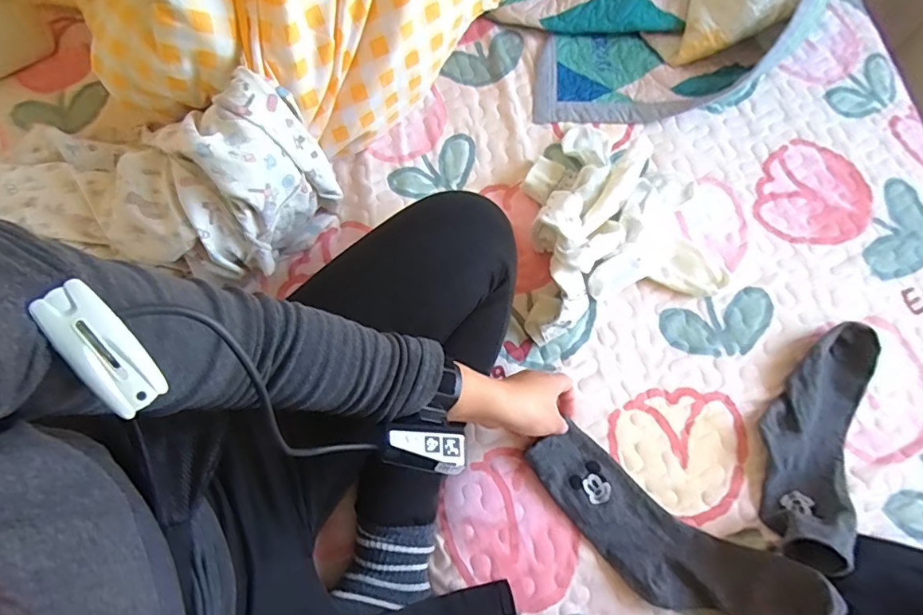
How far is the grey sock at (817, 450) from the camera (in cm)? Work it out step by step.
Opposite edges: (856, 323), (825, 577)
Actual size ≈ 24.4 cm
Size in the image = sqrt((856 - 825)^2 + (577 - 323)^2) = 256 px
Focal length ≈ 520 px
Depth = focal length * actual size / size in the image = 520 * 24.4 / 256 = 49.6 cm
